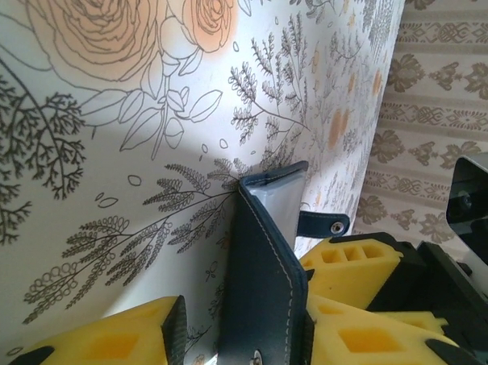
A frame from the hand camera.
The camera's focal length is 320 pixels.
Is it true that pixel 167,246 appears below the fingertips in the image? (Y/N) N.
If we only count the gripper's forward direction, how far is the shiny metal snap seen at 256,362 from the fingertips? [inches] That'd be 0.3 in.
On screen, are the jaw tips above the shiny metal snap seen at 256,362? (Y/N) Y.
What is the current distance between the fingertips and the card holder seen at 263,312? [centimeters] 1.8 cm away.
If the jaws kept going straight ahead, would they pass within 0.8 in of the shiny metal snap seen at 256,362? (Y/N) N
